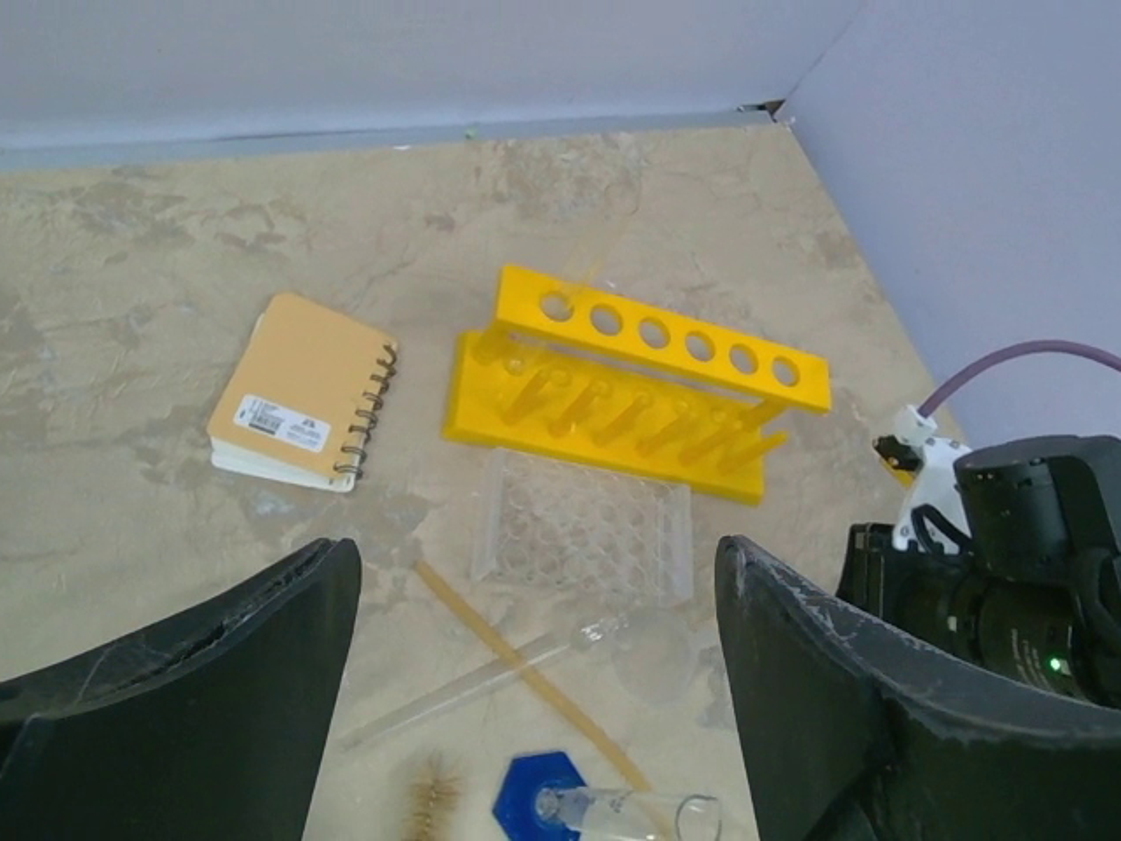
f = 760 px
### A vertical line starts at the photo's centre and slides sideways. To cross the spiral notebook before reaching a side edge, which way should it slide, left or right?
left

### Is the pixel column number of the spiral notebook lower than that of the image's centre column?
yes

